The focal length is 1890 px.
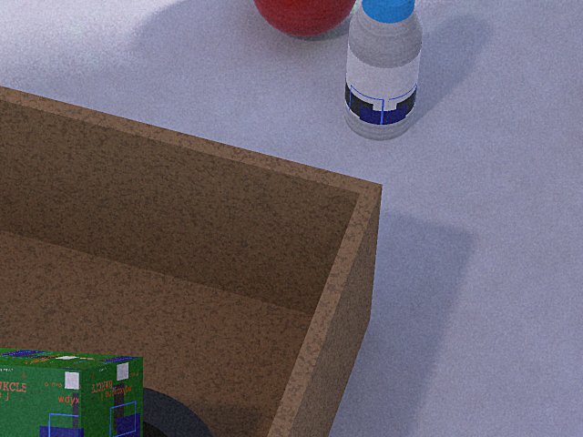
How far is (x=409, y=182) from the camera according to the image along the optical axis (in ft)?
3.668

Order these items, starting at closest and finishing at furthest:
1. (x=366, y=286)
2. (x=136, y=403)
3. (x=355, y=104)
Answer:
(x=136, y=403) < (x=366, y=286) < (x=355, y=104)

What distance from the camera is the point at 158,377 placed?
1.025 meters

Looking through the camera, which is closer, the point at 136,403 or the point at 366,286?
the point at 136,403

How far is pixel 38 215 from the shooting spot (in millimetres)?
1062

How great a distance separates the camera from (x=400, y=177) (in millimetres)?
1120

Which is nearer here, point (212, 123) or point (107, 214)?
point (107, 214)

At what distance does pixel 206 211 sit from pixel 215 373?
0.295 ft

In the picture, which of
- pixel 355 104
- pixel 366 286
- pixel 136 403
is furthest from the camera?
pixel 355 104

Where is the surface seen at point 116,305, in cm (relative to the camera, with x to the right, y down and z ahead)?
(-9.8, 4.8, 105.4)

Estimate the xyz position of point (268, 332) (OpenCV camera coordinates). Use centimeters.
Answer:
(-1.3, 6.3, 104.5)

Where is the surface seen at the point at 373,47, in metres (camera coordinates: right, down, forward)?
(0.046, -0.097, 1.077)

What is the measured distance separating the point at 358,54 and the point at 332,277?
0.206m

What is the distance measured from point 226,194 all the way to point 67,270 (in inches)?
4.98

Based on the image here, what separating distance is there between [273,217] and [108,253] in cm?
12.1

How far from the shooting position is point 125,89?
3.802 feet

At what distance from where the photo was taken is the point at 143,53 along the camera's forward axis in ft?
3.864

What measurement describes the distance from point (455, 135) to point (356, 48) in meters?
0.095

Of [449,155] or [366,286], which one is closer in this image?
[366,286]

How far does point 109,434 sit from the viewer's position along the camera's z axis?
0.846 metres

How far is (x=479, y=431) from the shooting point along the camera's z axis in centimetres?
101.3

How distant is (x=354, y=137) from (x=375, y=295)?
0.118 metres

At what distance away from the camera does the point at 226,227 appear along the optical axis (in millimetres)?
1015
